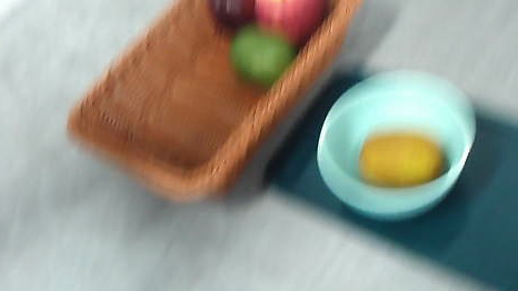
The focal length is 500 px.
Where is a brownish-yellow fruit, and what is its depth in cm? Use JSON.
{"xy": [396, 158], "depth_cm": 40.4}
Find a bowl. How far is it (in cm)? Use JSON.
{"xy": [398, 101], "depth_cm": 43.3}
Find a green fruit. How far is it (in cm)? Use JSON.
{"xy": [262, 54], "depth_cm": 47.7}
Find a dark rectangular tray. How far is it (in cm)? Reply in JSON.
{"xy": [507, 229], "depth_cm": 40.0}
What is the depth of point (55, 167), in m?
0.551
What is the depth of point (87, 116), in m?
0.499
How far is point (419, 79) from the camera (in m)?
0.496
